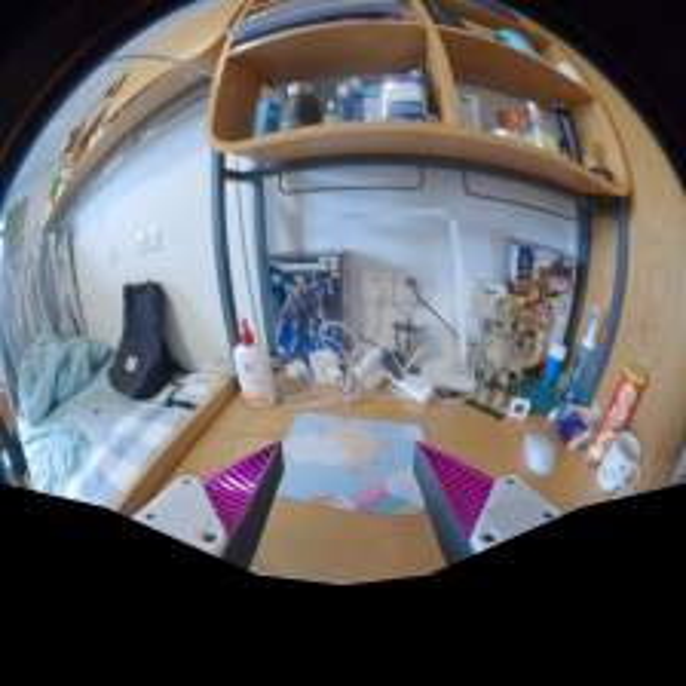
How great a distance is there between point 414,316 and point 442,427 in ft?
0.98

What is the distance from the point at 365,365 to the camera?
586 millimetres

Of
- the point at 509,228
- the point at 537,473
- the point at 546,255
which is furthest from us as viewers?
the point at 509,228

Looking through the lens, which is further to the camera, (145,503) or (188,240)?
(188,240)

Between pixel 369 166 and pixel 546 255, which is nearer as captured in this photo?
pixel 546 255

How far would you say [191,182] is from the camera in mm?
667

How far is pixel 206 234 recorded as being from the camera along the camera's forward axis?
2.410 feet

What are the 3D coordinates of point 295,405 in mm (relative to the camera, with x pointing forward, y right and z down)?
(579, -107, 141)

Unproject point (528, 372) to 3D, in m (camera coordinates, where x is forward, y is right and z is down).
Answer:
(0.595, 0.499, 0.081)

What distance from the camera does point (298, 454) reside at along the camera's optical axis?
446mm

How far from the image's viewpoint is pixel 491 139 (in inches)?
10.08

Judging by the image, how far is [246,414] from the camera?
0.55 metres

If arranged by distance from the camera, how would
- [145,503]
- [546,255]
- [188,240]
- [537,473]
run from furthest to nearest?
[188,240], [546,255], [537,473], [145,503]

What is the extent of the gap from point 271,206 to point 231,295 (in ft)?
0.97

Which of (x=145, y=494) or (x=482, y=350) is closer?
(x=145, y=494)

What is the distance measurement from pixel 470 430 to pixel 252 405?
0.47 meters

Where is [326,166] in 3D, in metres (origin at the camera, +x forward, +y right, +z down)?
(0.459, -0.035, -0.355)

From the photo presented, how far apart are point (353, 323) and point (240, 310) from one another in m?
0.35

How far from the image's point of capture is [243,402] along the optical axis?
1.935 ft

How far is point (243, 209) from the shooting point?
26.22 inches

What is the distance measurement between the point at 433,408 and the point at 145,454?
65.1cm

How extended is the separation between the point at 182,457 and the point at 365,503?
35.6 cm

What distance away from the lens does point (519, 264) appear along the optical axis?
500 mm
